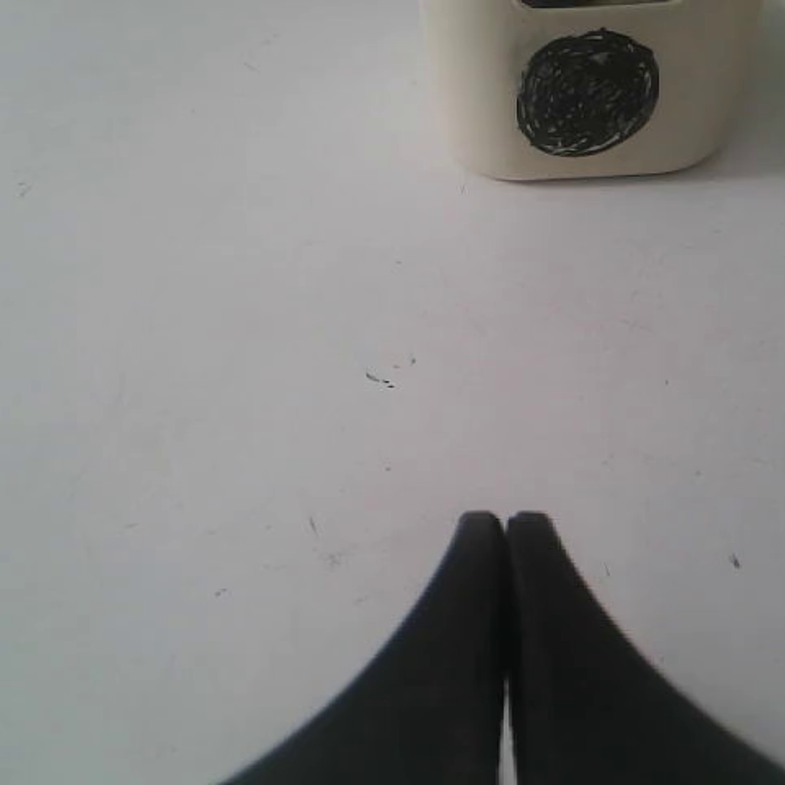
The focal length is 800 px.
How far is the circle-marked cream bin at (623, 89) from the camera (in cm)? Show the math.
Real size ≈ 15.1 cm
Edge pixels: (439, 89), (740, 89)
Apparent size = 740 − 439 = 301 px
Depth = focal length × real size / apparent size = 800 × 15.1 / 301 = 40.1 cm
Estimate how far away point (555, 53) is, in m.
0.367
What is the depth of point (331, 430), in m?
0.304
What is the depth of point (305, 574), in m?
0.258
